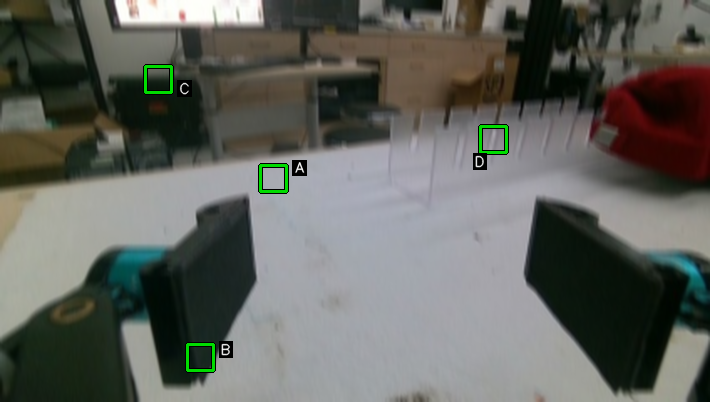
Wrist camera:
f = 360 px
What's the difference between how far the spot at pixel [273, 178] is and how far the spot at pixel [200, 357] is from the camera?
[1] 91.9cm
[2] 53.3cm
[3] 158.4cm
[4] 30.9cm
4
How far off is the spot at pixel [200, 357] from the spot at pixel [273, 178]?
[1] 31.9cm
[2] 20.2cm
1
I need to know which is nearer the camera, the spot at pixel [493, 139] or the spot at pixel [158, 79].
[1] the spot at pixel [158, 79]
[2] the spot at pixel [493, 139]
2
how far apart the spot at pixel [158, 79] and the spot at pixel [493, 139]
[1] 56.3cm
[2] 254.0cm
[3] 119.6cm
2
